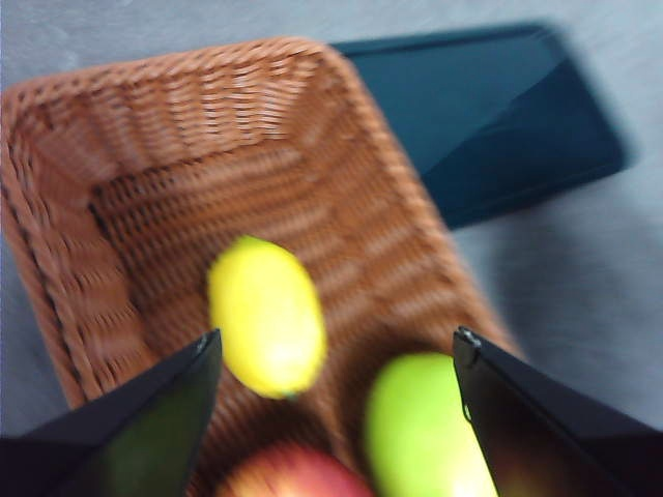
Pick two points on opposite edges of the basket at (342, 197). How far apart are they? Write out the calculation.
Real size ≈ 20.1 cm
Edges: (52, 357), (408, 160)
Apparent size = √((408 − 52)² + (357 − 160)²) = 407 px
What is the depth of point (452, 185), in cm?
35.0
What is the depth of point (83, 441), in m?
0.074
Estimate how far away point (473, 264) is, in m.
0.337
